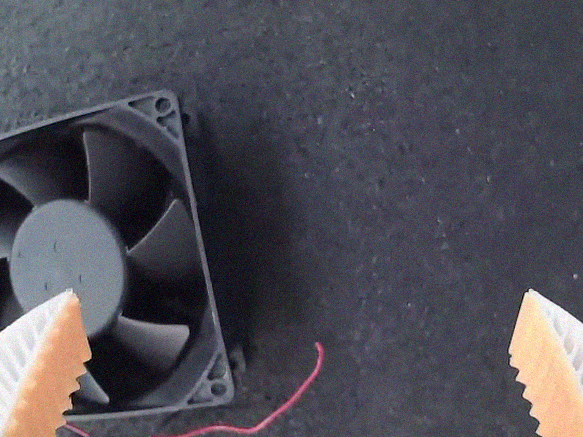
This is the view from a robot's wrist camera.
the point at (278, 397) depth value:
196 millimetres
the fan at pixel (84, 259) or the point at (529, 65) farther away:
The point at (529, 65)
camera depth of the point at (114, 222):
172 millimetres
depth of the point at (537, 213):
194 millimetres
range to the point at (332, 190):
198 millimetres
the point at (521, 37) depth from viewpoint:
198 millimetres
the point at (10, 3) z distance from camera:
205 millimetres
